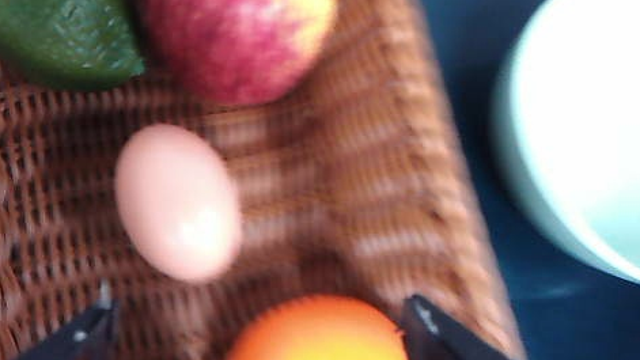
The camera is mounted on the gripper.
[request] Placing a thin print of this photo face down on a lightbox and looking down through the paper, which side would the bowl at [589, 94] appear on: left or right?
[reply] left
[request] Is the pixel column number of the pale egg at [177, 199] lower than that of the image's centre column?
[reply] yes
